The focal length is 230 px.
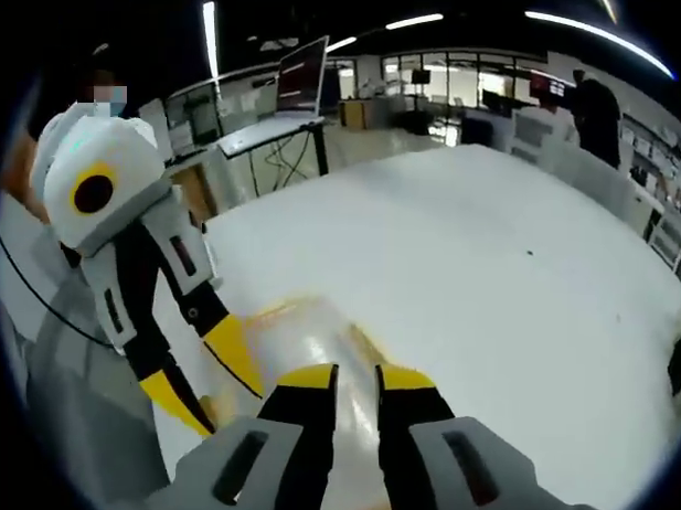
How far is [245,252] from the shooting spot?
0.380 meters

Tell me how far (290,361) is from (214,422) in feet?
0.369

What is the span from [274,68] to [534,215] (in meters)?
5.838

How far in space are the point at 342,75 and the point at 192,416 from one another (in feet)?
19.497

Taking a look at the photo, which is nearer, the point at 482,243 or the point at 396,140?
the point at 482,243

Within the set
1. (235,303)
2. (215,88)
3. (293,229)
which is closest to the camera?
(235,303)

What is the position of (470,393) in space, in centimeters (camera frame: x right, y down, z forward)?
(12.2, 13.1, 16.7)

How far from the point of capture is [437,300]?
0.258 m

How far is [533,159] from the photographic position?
1406mm

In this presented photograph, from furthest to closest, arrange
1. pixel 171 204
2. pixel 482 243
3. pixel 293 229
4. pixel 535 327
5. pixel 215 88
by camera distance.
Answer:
pixel 215 88, pixel 293 229, pixel 482 243, pixel 535 327, pixel 171 204

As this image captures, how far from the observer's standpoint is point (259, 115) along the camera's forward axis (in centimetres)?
436.6

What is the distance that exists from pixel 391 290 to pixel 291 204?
30.9 centimetres

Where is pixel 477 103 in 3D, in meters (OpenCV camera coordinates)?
(2.843, -3.281, 3.565)

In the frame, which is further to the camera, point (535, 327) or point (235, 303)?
point (235, 303)

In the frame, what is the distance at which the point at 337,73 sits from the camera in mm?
4199

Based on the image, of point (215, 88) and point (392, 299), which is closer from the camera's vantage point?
point (392, 299)

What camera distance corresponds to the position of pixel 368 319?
252mm

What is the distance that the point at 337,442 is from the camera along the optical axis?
0.507 feet

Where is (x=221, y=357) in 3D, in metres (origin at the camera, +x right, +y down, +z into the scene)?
(-0.064, 0.053, 0.103)

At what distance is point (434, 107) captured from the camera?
12.810 ft

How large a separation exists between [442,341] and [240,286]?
0.275 metres

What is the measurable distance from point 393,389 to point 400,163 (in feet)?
2.142

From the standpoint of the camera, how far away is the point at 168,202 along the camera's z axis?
0.354ft
